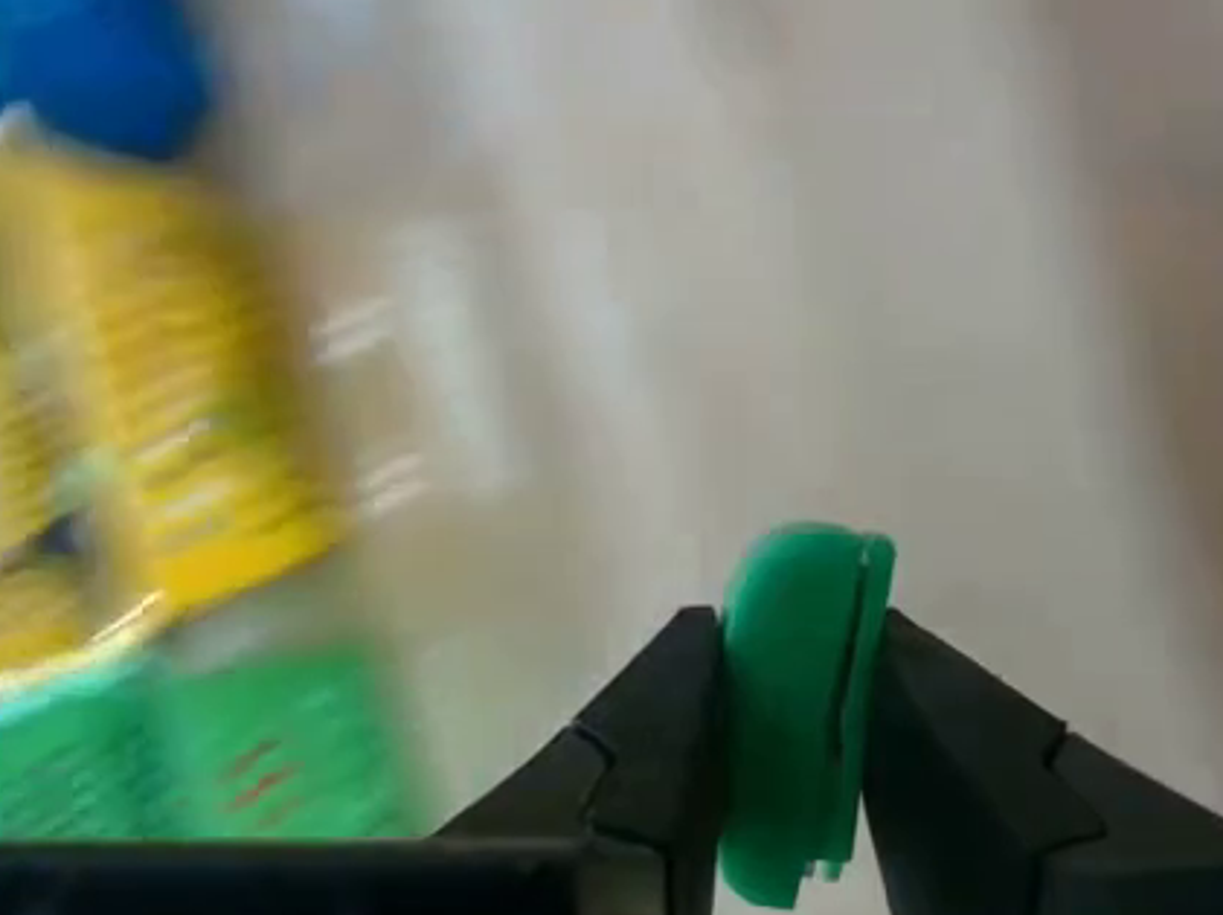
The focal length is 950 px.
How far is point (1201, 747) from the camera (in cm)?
12.8
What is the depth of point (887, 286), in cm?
14.3
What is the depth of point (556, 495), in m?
0.189
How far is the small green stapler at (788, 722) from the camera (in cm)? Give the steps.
Physical size ≈ 3.8 cm
Edge pixels: (762, 904), (818, 524)
Apparent size = √((818 - 762)² + (904 - 524)²) = 384 px
Depth = focal length · physical size / apparent size = 950 · 3.8 / 384 = 9.4 cm
